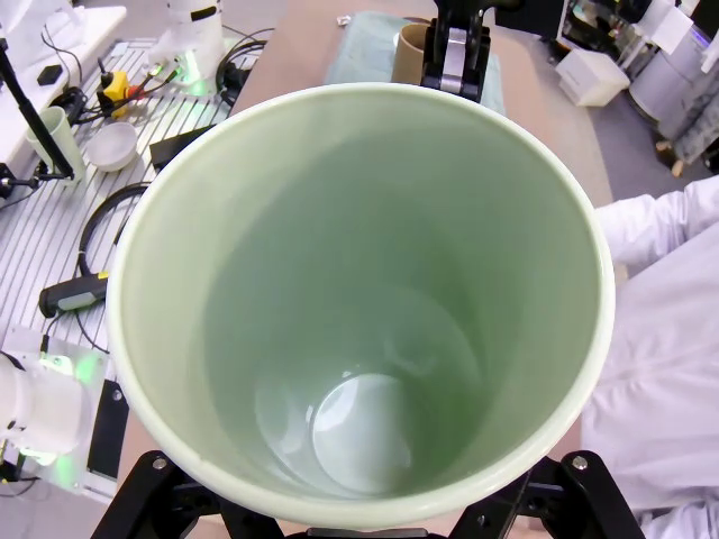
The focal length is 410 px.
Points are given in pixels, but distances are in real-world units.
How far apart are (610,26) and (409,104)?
3.202 meters

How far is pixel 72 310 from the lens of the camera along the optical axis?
0.582m

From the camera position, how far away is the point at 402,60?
1.749ft

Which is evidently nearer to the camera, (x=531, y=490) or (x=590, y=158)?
(x=531, y=490)

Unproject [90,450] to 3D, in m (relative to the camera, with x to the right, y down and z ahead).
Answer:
(-0.426, 0.266, 0.492)

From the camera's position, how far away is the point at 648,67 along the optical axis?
2.175 metres

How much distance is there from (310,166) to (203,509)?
100 mm

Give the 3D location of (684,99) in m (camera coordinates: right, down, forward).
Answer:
(2.227, -1.255, 2.002)

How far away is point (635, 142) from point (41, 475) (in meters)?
3.196

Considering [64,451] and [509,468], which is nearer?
[509,468]

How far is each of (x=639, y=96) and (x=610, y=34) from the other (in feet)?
1.726

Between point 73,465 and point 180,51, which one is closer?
point 73,465

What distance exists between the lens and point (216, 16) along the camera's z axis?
69.9 centimetres

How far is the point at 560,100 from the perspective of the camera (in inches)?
86.75

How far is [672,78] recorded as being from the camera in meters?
2.002

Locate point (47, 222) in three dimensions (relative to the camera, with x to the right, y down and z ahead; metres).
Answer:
(-0.630, -0.112, 0.631)

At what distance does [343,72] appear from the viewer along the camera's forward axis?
2.189ft

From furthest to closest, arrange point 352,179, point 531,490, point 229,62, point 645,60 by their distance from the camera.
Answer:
point 645,60 → point 229,62 → point 352,179 → point 531,490

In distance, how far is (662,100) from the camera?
2186 millimetres

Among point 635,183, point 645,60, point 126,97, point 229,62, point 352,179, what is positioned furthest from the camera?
point 645,60

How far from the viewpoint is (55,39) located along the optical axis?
0.744 m

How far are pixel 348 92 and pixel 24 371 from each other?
21.03 inches

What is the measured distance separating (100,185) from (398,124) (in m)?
0.797
